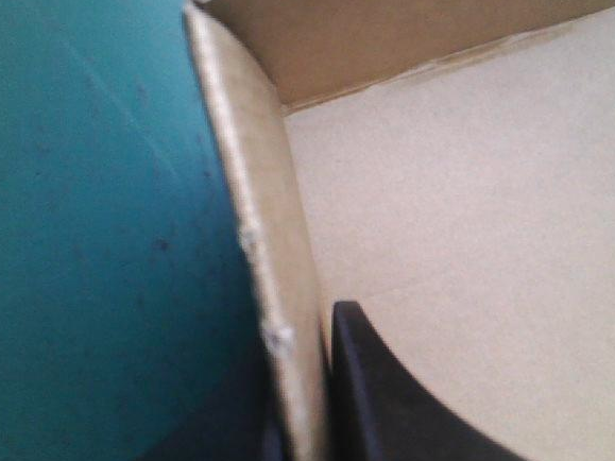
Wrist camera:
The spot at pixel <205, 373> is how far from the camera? 6.8 in from the camera.
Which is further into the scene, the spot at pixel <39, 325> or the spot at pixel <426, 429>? The more distant is the spot at pixel <39, 325>.
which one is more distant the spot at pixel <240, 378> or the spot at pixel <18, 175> The spot at pixel <18, 175> is farther.
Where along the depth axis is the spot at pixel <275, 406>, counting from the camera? Estimated at 3.0 in.
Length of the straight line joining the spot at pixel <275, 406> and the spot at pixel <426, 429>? Best guess: 0.8 in.
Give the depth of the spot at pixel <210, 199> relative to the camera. 6.7 in, roughly.
